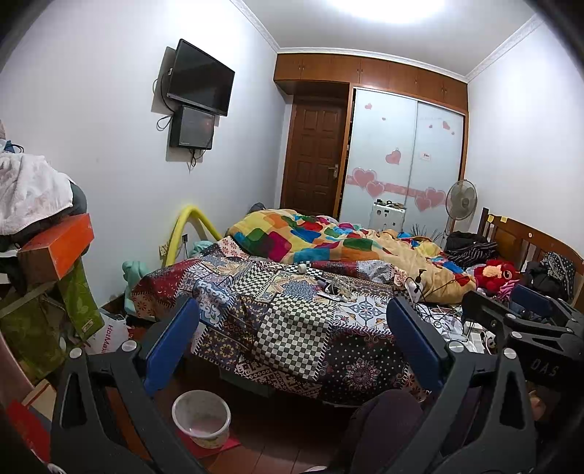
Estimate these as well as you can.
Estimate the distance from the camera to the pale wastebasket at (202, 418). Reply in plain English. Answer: 0.55 meters, roughly.
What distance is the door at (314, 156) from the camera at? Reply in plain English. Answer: About 3.17 meters from the camera.
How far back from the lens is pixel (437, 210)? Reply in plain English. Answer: Roughly 2.32 meters from the viewpoint.
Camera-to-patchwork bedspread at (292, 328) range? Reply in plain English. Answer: Maybe 0.61 meters.
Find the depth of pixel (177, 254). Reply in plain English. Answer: Around 1.52 meters.
